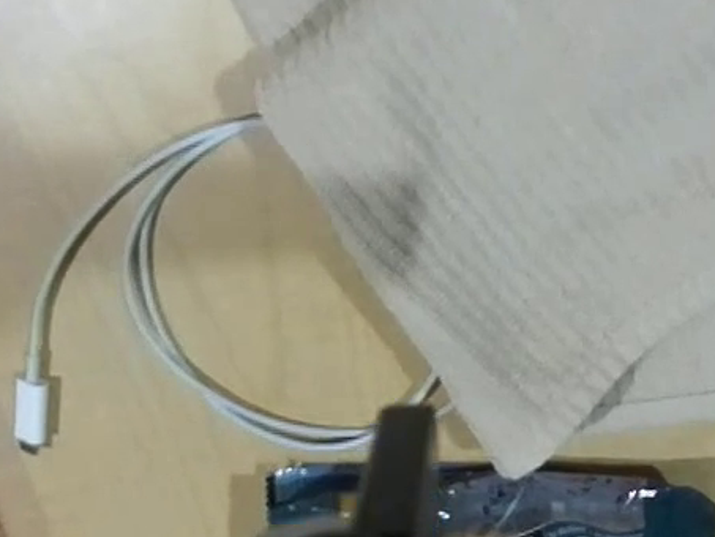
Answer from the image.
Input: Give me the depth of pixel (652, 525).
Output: About 402 mm
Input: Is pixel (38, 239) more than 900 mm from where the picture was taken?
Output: No
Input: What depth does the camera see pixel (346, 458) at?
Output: About 437 mm
